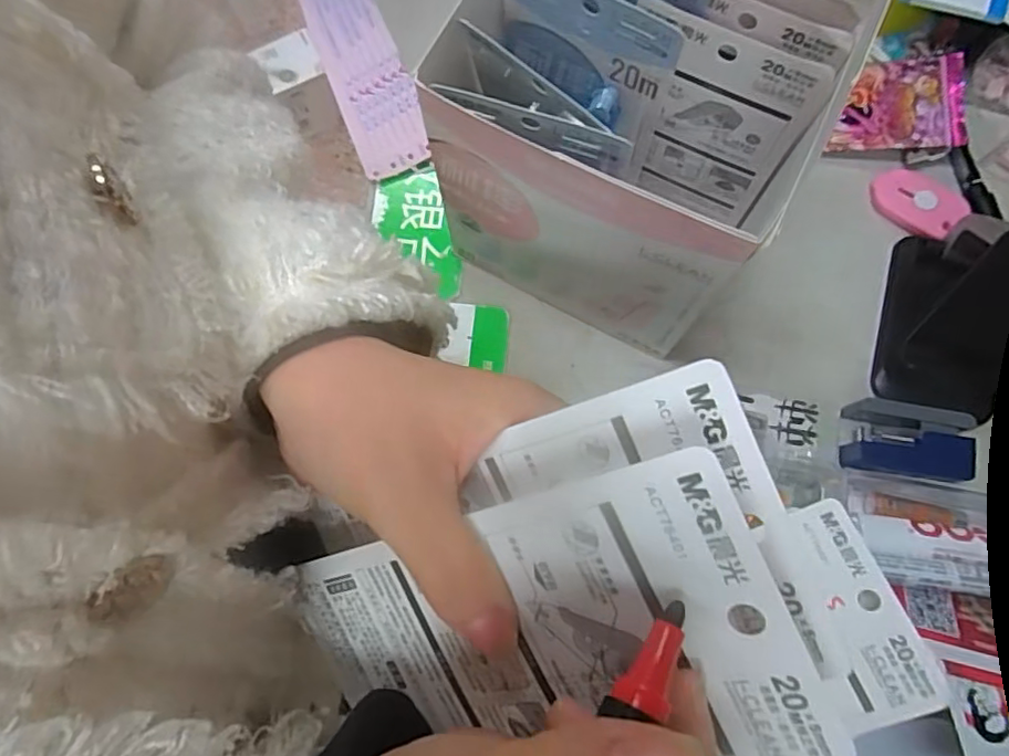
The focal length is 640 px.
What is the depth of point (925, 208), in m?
0.403
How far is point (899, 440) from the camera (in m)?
0.351
